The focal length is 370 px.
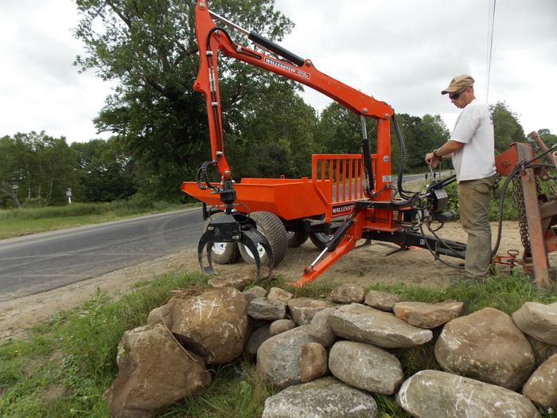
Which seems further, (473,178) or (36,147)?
(36,147)

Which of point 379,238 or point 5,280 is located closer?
point 379,238

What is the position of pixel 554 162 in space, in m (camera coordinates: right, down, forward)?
(2.07, -0.35, 2.78)

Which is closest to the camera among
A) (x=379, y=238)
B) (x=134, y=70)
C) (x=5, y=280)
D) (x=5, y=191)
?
(x=379, y=238)

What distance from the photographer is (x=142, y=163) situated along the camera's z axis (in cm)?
2347

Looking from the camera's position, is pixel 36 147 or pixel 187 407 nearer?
pixel 187 407

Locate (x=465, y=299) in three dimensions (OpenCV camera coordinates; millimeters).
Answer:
(1350, 656, 2684)

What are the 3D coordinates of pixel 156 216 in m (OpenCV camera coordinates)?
(-5.17, 0.34, 15.71)

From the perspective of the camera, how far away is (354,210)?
470 cm

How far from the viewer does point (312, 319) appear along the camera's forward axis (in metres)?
2.98

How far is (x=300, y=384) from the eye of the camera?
2.58 m

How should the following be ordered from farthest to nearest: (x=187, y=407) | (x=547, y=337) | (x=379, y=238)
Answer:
(x=379, y=238), (x=187, y=407), (x=547, y=337)

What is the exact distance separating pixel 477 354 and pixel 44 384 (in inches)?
128

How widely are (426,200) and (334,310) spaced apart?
2.03 m

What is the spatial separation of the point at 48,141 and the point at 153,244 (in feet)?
142

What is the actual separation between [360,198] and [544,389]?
12.3ft

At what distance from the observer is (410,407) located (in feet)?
6.90

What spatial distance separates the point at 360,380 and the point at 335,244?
225 centimetres

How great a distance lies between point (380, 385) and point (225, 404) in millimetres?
1157

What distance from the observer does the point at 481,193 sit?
10.8 ft

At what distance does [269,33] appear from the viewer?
2219 cm

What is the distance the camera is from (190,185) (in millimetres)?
6680

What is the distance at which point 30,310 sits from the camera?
14.4 ft
